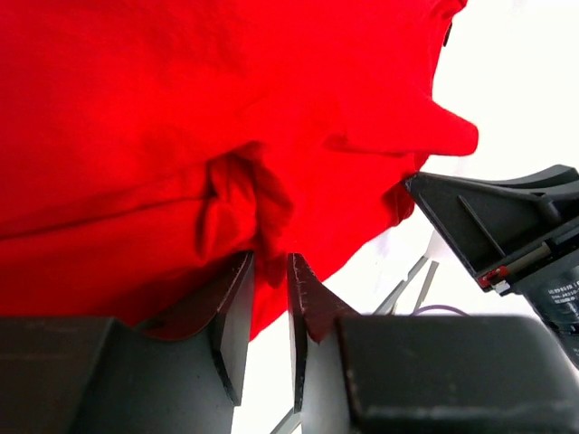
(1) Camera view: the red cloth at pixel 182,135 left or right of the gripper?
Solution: Left.
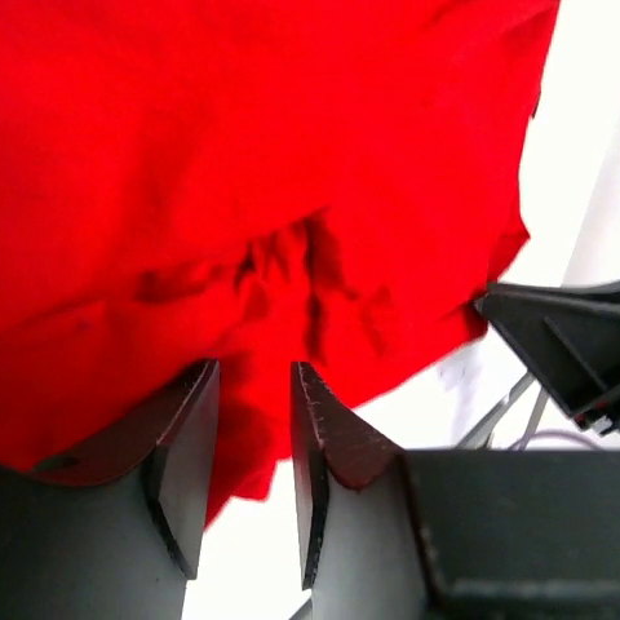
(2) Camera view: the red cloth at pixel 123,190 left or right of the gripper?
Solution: Left.
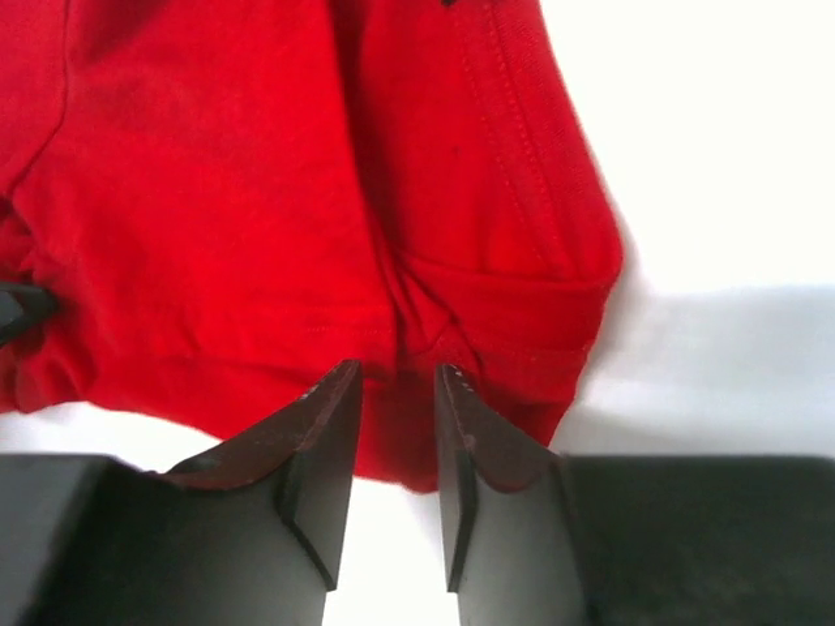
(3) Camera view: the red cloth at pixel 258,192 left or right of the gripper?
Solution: Left.
